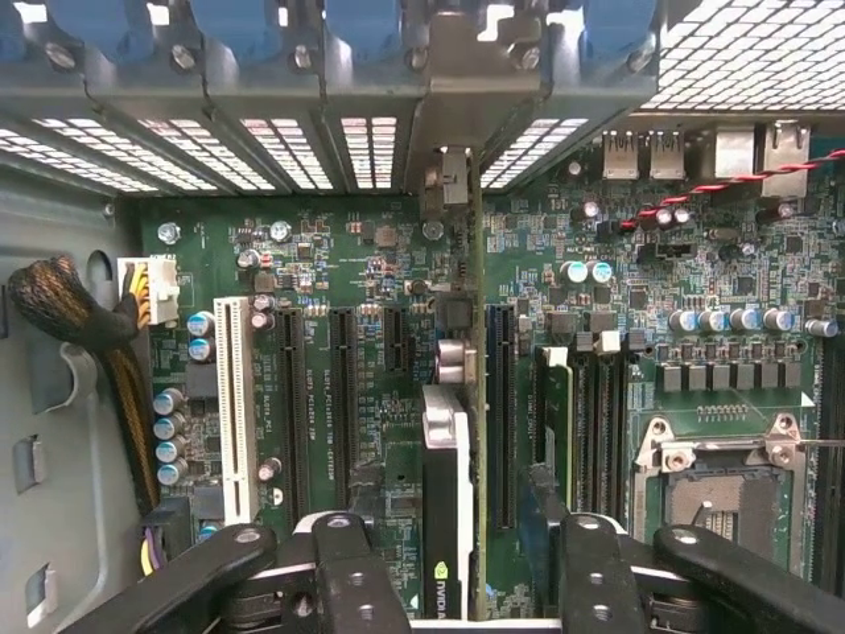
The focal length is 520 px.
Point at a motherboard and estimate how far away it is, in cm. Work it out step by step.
Position in the image: (650, 350)
Edges: (155, 429), (821, 352)
Size in pixels = √((821 - 155)² + (429 - 352)²) = 670 px
Physical size ≈ 27.3 cm
Distance from the camera = focal length · physical size / size in pixels = 520 · 27.3 / 670 = 21.2 cm
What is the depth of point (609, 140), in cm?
19.0
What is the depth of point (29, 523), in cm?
14.4
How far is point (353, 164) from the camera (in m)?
0.147
